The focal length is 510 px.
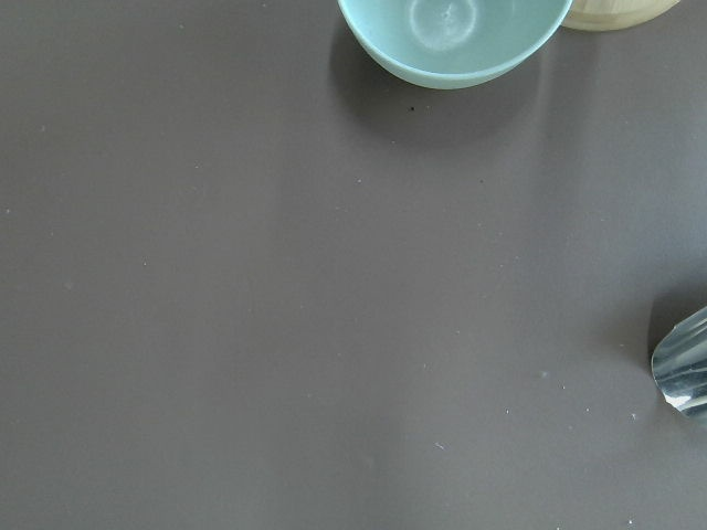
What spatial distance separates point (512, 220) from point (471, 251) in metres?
0.032

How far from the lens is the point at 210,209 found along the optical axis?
13.36 inches

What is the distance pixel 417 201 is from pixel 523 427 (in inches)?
6.11

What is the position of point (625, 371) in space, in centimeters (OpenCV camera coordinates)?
(16.5, 6.6, 31.1)

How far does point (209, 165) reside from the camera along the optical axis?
0.341 metres

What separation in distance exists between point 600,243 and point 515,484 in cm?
15.7

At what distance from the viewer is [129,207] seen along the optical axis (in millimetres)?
344

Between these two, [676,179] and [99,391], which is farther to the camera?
[99,391]

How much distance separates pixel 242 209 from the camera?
338 mm

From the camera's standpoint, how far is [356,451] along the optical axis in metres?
0.321

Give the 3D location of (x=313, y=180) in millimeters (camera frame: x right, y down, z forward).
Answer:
(-27, -54, 335)

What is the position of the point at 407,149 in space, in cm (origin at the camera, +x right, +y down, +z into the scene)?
(3.4, -7.4, 33.1)

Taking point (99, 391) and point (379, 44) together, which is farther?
point (99, 391)

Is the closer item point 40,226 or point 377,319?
point 377,319

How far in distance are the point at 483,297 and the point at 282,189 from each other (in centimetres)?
14.7

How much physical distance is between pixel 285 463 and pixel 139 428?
0.099m

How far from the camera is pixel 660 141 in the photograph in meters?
0.318

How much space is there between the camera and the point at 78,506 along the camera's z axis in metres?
0.333

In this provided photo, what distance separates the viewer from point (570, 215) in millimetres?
320

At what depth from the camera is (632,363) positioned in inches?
12.24

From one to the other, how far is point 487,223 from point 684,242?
0.119 meters
